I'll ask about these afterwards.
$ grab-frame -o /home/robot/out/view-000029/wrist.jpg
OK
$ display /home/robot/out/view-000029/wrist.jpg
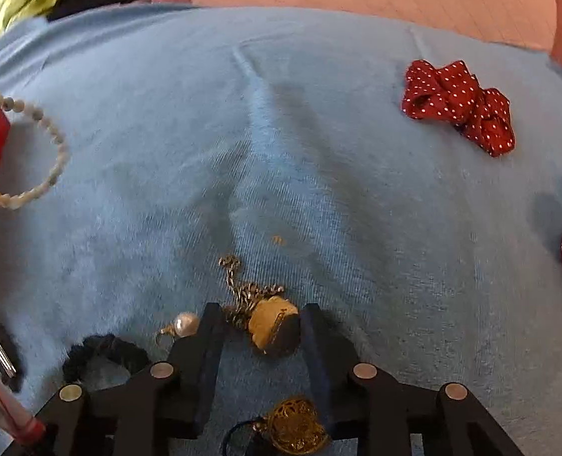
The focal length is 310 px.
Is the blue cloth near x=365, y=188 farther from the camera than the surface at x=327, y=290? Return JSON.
{"value": true}
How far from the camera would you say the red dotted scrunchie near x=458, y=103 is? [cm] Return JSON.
{"value_cm": 16.4}
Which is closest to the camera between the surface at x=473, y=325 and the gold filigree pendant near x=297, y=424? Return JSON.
{"value": "gold filigree pendant near x=297, y=424"}
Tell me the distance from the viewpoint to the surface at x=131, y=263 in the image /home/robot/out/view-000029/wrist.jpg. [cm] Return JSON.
{"value_cm": 13.8}
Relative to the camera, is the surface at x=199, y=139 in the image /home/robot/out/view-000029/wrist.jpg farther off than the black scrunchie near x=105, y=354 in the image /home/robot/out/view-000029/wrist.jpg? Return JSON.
{"value": true}
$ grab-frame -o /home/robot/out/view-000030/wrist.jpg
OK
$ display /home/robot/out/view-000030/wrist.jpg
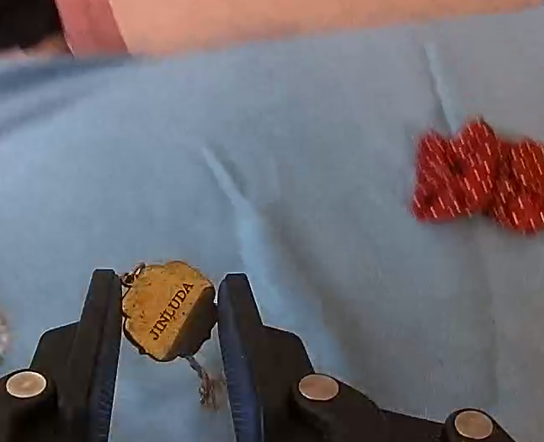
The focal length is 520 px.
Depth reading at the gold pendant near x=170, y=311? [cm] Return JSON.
{"value_cm": 11.8}
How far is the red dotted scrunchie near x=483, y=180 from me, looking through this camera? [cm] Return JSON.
{"value_cm": 28.0}
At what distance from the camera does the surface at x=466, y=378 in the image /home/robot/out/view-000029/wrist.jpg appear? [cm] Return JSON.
{"value_cm": 10.5}
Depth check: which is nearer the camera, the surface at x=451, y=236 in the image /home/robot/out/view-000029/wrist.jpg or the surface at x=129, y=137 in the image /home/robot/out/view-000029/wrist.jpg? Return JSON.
{"value": "surface at x=451, y=236 in the image /home/robot/out/view-000029/wrist.jpg"}
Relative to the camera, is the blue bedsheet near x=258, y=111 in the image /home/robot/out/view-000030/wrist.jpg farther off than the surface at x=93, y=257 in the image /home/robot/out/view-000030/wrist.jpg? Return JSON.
{"value": true}
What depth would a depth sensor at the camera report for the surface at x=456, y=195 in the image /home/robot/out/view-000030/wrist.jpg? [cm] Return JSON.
{"value_cm": 28.3}
